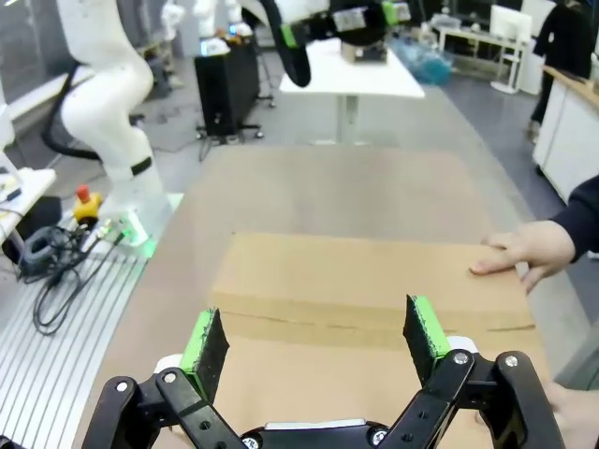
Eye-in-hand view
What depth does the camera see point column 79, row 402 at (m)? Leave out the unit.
0.451

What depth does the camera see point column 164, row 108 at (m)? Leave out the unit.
3.308

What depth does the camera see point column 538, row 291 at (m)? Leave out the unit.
1.444

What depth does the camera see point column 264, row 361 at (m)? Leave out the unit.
0.283

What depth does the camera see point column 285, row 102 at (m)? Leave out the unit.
3.209

